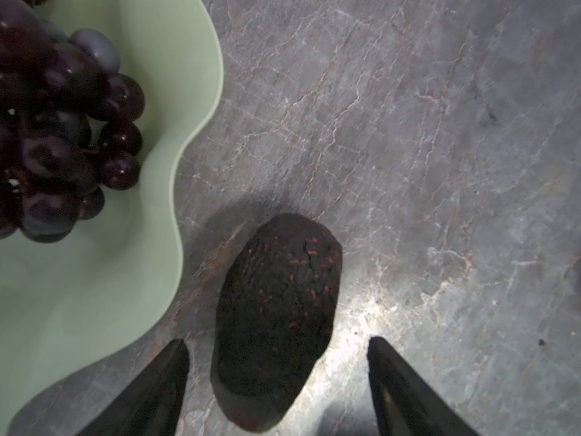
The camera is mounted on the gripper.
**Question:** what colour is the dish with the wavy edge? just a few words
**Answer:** pale green

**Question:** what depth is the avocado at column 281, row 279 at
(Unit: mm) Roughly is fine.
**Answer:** ~94mm

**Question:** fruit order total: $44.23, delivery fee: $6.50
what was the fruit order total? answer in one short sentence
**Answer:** the fruit order total was $44.23.

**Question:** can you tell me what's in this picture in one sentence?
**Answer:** a dark, rough-skinned avocado sits on a grey stone-look surface between two gripper fingers, next to a pale green dish holding dark grapes.

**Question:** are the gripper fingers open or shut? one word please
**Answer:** open

